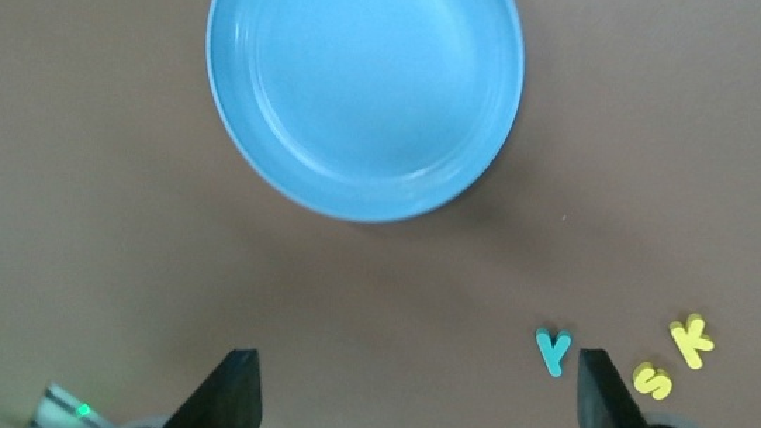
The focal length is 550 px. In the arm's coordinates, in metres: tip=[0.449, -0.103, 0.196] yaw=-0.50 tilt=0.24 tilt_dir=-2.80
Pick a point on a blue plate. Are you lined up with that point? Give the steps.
Blue plate: at (367, 61)
Going straight down, the gripper lands at: (487, 170)
Error right in the image ≈ -0.076 m
Error up in the image ≈ 0.071 m
Image right, in the arm's axes = (cos(yaw), sin(yaw)) = (cos(-0.50), sin(-0.50)) = (0.878, -0.479)
Image up, in the arm's axes = (-sin(yaw), cos(yaw)) = (0.479, 0.878)
Move = error right · image right + error up · image up = -0.076 · (0.878, -0.479) + 0.071 · (0.479, 0.878) = (-0.033, 0.099) m
New position = tip + move = (0.449, -0.103) + (-0.033, 0.099) = (0.416, -0.004) m
Distance to move = √((-0.033)² + 0.099²) = 0.104 m
Lined up (within 0.02 m)? 0.104 ≥ 0.02, so no
